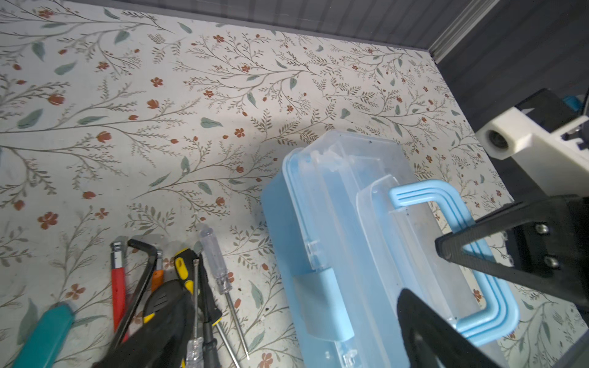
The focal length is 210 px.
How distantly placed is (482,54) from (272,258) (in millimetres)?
760

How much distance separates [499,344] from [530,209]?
0.335 m

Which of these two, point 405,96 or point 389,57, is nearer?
point 405,96

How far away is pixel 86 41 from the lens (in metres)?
0.308

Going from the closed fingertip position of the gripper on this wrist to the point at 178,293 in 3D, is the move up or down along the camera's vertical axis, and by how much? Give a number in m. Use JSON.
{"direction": "down", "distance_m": 0.058}

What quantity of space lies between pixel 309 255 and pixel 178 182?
8.14 inches

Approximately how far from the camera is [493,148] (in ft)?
0.618

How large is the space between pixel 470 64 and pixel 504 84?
0.110 meters

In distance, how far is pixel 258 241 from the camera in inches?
11.12

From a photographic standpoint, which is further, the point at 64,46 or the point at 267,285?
the point at 64,46

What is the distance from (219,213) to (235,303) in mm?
106

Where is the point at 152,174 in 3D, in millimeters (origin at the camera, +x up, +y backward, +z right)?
(12, -271, -187)

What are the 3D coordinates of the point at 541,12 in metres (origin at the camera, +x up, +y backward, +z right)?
(0.364, -0.470, 0.559)

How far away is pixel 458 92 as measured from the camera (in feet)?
2.100

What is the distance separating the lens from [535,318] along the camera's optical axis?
37.9cm

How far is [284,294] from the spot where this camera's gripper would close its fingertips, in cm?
19.3

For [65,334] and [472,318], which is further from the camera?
[65,334]

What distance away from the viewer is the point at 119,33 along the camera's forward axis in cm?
32.9

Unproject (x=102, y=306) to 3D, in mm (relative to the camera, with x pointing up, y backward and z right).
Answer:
(-118, -212, -197)

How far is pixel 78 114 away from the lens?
0.881 ft

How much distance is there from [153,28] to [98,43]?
84 mm

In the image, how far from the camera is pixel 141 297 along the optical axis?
0.686ft

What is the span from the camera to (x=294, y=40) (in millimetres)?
454

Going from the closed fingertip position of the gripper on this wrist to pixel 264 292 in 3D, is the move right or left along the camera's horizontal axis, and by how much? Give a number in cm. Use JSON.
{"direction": "left", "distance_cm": 3.8}

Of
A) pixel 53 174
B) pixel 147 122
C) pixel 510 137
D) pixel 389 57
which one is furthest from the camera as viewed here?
pixel 389 57

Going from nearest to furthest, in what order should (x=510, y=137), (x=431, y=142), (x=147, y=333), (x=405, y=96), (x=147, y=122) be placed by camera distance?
(x=147, y=333) → (x=510, y=137) → (x=147, y=122) → (x=431, y=142) → (x=405, y=96)

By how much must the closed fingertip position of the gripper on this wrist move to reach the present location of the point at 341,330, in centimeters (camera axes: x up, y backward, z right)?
(-5.0, -5.8, 3.5)
